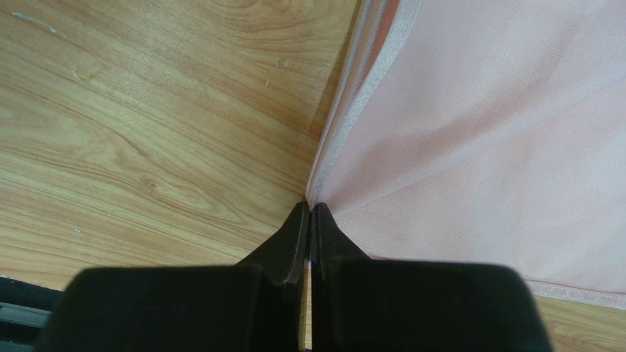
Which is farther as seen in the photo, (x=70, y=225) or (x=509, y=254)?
(x=509, y=254)

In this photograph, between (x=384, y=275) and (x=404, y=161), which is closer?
(x=384, y=275)

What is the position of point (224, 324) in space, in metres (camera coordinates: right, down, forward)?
(-0.008, 0.015, 0.031)

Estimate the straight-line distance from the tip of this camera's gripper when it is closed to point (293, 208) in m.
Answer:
0.007

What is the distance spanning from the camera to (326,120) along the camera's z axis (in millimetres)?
135

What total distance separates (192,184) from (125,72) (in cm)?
5.1

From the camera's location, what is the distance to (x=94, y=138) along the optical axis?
0.125 metres

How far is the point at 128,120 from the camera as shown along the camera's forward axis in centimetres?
12.4

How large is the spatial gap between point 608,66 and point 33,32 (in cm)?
23.3

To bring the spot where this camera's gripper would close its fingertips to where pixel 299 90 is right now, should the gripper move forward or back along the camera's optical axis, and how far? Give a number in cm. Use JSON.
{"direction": "back", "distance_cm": 2.1}

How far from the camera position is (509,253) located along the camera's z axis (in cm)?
18.9

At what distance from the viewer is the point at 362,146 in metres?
0.144

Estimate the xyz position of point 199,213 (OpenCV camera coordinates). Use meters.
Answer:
(-0.051, 0.018, 0.146)

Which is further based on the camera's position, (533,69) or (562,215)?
(562,215)

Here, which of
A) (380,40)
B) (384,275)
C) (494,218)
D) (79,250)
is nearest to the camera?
(384,275)

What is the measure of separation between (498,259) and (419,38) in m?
0.142

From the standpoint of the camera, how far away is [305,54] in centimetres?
12.3

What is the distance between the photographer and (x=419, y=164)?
0.152 metres

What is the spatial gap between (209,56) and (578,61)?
159 millimetres

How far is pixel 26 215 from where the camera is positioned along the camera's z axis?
0.135 m

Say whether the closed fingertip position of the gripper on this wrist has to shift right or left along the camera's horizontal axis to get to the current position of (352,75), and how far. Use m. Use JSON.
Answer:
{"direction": "right", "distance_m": 0.018}

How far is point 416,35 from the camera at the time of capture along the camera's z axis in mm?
125

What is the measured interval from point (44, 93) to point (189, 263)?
9.3cm

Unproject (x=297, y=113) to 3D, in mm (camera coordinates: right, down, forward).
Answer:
(-5, -26, 132)

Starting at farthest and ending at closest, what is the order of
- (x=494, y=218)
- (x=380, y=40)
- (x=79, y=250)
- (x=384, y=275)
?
1. (x=494, y=218)
2. (x=79, y=250)
3. (x=380, y=40)
4. (x=384, y=275)

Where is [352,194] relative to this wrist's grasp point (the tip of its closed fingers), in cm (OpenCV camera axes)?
(2.2, -0.8, 0.5)

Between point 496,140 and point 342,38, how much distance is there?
0.092 m
